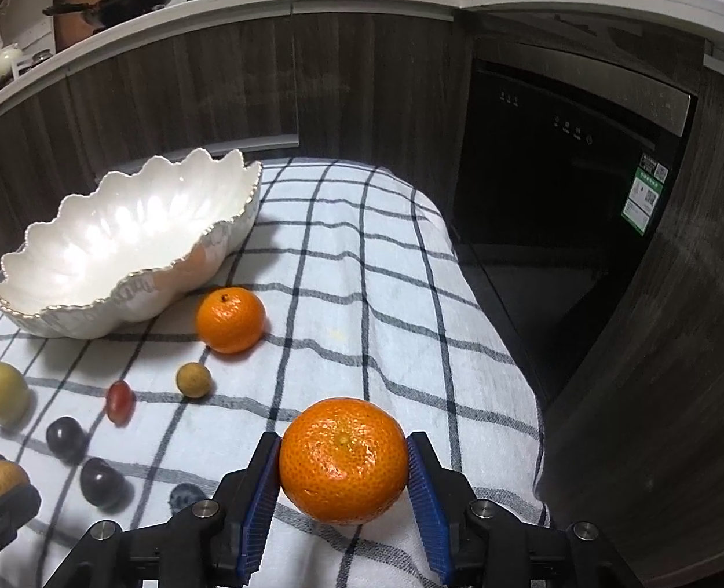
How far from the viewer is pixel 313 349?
0.22m

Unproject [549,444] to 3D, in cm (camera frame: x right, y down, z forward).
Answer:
(31.3, 23.3, 49.0)

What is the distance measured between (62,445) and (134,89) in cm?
86.0

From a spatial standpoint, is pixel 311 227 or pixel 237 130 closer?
pixel 311 227

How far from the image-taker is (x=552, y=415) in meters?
0.50

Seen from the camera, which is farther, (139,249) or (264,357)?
(139,249)

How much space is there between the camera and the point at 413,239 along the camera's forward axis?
1.061ft

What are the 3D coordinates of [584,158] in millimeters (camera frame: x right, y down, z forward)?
(296, -192, 388)

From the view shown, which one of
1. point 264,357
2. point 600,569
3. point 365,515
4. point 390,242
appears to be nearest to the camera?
point 600,569

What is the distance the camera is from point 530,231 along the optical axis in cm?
57.3

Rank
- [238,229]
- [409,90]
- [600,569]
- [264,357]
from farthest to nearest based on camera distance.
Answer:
[409,90] > [238,229] > [264,357] > [600,569]

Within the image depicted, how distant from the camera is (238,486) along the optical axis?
3.00 inches

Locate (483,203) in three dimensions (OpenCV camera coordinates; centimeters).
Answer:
(26.9, -20.8, 75.1)

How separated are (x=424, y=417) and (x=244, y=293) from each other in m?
0.14

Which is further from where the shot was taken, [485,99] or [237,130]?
[237,130]

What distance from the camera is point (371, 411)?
10.8 cm

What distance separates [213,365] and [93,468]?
4.10 inches

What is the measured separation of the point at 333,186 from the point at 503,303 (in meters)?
0.46

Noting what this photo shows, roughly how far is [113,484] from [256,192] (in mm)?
227

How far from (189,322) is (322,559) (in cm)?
19.5

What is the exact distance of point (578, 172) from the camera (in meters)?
0.41

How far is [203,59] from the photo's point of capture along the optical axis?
633mm

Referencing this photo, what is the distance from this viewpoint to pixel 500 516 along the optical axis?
64mm
